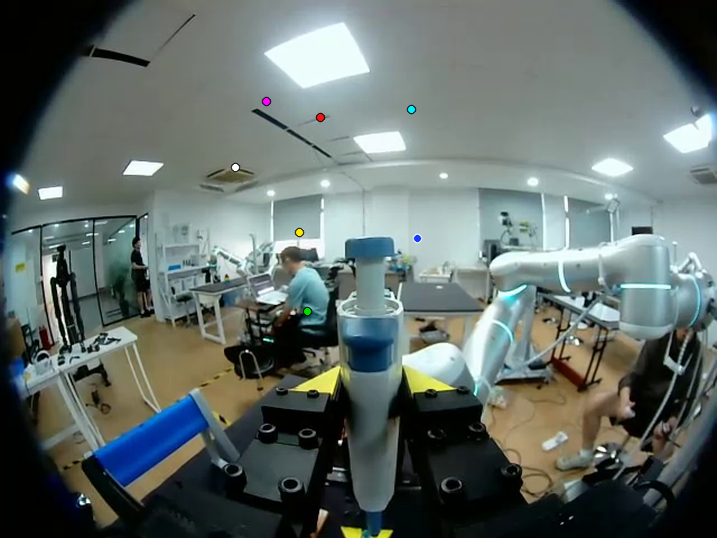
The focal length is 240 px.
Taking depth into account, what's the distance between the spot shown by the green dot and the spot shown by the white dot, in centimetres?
291
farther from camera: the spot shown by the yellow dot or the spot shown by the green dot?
spot shown by the yellow dot
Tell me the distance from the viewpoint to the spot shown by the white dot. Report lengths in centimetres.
310
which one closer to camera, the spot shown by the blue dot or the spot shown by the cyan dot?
spot shown by the cyan dot
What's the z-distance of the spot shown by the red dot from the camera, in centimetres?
204
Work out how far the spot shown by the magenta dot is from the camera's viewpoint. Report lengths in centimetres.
156
